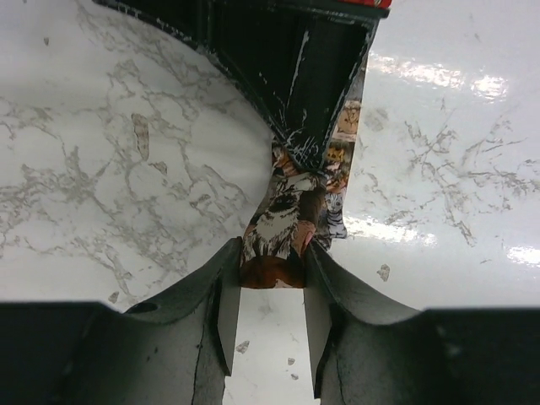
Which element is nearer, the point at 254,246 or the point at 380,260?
the point at 254,246

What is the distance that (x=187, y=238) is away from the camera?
20.4 centimetres

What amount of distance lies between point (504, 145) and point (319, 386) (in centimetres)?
17.6

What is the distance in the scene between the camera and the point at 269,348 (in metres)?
0.219

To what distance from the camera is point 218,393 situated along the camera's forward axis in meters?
0.088

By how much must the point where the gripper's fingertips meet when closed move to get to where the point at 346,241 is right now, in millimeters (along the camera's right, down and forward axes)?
(45, 4, 53)

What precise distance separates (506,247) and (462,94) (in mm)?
98

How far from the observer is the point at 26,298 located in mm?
215

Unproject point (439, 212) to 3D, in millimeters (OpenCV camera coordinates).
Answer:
(98, 5, 197)

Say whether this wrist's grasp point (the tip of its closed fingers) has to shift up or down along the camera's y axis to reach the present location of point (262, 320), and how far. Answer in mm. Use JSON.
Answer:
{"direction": "down", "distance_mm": 57}

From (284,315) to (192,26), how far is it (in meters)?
0.169

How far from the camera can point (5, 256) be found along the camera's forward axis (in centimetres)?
20.9

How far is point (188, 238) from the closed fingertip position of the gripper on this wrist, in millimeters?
75

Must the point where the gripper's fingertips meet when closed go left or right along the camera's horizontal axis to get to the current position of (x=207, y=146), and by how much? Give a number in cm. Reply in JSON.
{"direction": "left", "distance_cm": 3.8}

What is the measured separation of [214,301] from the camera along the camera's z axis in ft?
0.274

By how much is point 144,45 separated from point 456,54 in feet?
0.561

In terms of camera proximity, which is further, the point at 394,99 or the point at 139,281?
the point at 139,281

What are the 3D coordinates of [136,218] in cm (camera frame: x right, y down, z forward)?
(-8.5, 0.9, 20.2)

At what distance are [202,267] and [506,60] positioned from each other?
0.194 m

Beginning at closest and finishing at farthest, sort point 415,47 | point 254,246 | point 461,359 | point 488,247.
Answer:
1. point 461,359
2. point 254,246
3. point 415,47
4. point 488,247

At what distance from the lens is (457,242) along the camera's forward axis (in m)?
0.201

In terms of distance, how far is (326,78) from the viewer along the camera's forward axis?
13.9cm

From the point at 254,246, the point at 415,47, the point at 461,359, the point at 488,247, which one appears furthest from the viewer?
the point at 488,247

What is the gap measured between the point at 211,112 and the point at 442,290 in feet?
0.587

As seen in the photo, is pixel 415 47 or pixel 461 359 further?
pixel 415 47

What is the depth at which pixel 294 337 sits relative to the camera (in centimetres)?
21.7

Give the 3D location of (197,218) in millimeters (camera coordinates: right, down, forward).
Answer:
(-47, 9, 201)
